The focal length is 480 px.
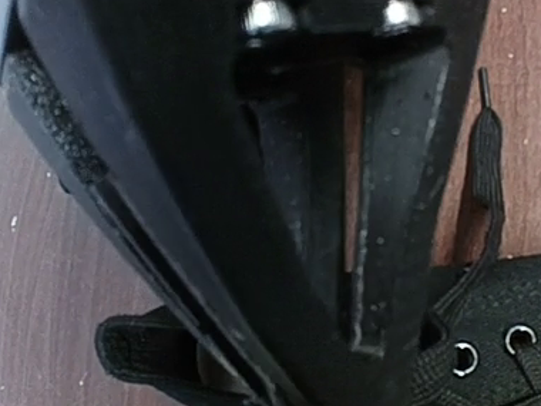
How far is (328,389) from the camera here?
0.06 meters

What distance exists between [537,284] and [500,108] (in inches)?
3.25

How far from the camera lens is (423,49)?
6.1 centimetres

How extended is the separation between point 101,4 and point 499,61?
177 millimetres

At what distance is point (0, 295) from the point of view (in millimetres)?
333

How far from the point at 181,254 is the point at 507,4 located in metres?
0.18

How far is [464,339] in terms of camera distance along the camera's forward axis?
114 millimetres

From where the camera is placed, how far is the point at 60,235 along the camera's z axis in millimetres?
299

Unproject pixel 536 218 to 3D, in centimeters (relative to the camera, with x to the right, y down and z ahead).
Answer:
(9.5, 0.7, 15.4)

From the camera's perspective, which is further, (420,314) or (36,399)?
(36,399)

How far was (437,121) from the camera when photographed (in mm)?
63

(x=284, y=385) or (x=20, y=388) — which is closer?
(x=284, y=385)

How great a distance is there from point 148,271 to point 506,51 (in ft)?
0.54

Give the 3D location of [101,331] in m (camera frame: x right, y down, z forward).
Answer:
(-0.058, 0.044, 0.153)

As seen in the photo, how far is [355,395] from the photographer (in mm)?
68

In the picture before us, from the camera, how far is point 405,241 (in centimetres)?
6.7

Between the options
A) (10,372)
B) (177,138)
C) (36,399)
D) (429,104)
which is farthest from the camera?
(10,372)

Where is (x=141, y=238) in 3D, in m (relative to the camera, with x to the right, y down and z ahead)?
(-0.020, 0.006, 0.073)

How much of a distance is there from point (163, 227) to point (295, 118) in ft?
0.15

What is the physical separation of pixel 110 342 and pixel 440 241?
0.12 m

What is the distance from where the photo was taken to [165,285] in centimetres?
7.6

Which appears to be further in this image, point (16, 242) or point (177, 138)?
point (16, 242)

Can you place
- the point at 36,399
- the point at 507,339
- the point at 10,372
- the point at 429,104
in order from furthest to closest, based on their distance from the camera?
the point at 10,372
the point at 36,399
the point at 507,339
the point at 429,104
